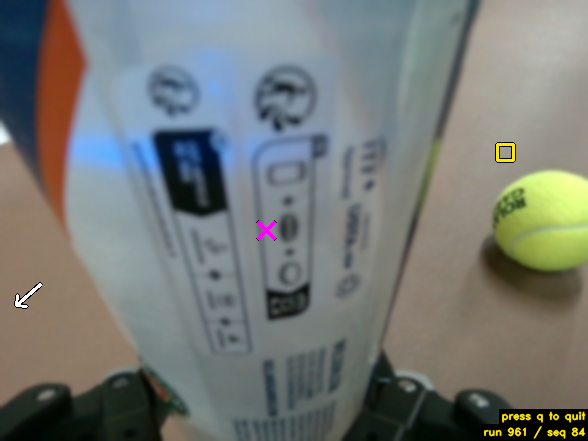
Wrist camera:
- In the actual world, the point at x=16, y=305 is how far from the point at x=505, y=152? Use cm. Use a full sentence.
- The 3D distance between the point at x=16, y=305 and the point at x=505, y=152 comes to 45.2 centimetres.
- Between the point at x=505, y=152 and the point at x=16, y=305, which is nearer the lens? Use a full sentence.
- Out of the point at x=16, y=305 and the point at x=505, y=152, closest to the camera is the point at x=16, y=305.
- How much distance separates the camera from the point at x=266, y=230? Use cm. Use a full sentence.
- In this image, the depth of the point at x=266, y=230 is roughly 5.4 centimetres.
